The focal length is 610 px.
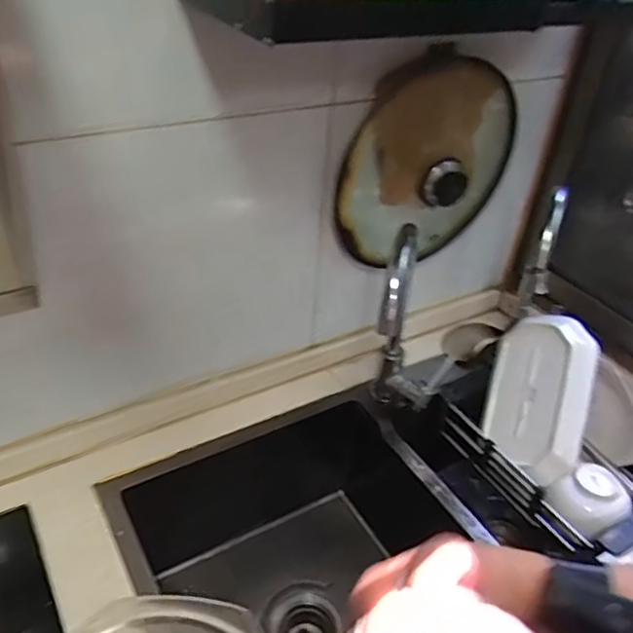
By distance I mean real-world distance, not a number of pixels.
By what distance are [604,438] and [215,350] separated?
0.613 m

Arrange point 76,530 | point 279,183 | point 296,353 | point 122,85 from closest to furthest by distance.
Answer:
point 122,85 < point 76,530 < point 279,183 < point 296,353

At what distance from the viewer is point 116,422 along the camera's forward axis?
0.871 meters

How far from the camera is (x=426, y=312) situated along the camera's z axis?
45.89 inches

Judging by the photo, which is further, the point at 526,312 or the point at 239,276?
the point at 526,312

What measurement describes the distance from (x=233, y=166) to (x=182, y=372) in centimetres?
31.7

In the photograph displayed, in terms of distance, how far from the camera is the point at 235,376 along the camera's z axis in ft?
3.125

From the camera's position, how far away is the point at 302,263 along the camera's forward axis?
90.5 centimetres

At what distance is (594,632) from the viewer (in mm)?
333

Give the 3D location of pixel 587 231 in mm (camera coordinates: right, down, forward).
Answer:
(519, -163, 1177)

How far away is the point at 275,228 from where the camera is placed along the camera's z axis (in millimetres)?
872

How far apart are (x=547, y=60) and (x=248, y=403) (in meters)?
0.705

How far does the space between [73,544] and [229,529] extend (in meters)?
0.436

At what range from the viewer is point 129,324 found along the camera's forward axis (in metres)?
0.822

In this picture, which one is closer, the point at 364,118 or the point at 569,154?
the point at 364,118

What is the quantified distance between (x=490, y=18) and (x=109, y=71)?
39.2 cm

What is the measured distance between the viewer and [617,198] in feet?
3.503

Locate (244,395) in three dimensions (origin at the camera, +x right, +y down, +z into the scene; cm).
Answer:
(-11.4, 12.6, 97.5)

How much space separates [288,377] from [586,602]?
27.22 inches

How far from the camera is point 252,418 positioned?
99.2 cm

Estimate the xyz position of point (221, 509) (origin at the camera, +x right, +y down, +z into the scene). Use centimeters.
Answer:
(-17.5, 35.7, 113.5)

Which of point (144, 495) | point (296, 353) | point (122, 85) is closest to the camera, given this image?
point (122, 85)

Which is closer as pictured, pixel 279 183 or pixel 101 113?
pixel 101 113
